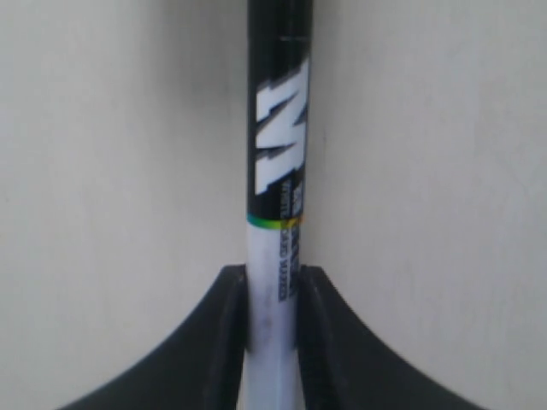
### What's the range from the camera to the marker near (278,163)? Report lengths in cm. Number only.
9.1

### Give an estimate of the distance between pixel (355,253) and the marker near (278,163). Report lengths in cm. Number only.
5.5

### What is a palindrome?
A palindrome is a word or phrase that reads the same forwards and backwards, such as "level".

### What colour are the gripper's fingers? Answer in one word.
Black

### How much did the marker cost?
I can't tell the marker's price from the photo.

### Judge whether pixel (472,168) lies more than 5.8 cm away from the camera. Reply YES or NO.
YES.

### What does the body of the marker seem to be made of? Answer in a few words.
It looks like plastic.

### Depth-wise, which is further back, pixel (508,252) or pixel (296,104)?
pixel (508,252)

